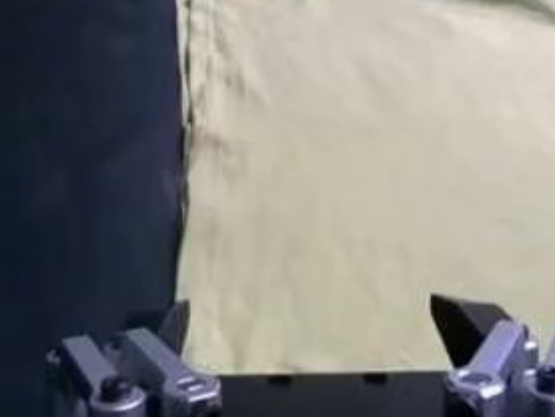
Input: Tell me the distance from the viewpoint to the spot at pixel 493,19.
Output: Somewhere near 60.1 centimetres.
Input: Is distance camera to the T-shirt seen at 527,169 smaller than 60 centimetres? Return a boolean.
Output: true
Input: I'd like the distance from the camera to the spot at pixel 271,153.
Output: 37.6 centimetres from the camera.
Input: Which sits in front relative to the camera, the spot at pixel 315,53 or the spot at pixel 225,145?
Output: That would be the spot at pixel 225,145.
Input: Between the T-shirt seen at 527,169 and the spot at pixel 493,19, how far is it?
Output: They're about 25.2 centimetres apart.
